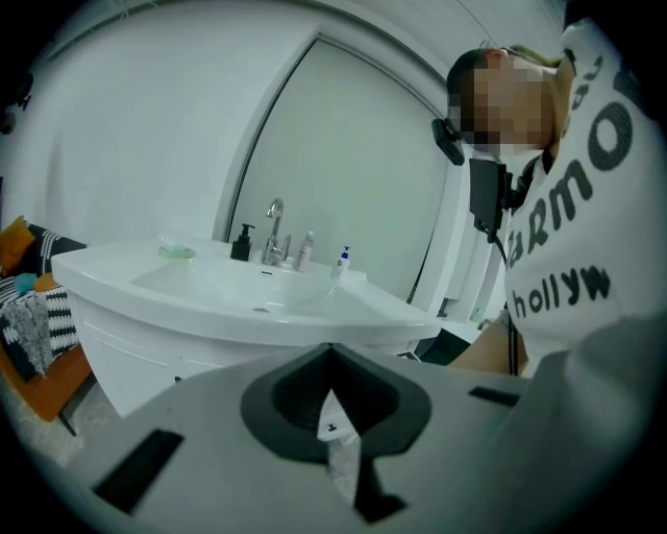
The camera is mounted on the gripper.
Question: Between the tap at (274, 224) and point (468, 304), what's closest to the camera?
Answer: Closer: the tap at (274, 224)

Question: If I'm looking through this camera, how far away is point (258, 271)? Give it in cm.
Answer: Looks like 56.1 cm.

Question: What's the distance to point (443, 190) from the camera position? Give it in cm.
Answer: Estimated at 122.8 cm.

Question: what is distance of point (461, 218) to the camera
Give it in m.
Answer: That's 1.145 m.

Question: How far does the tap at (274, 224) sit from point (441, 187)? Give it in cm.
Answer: It's about 152.4 cm.

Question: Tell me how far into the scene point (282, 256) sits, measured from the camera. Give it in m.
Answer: Somewhere near 0.593 m.

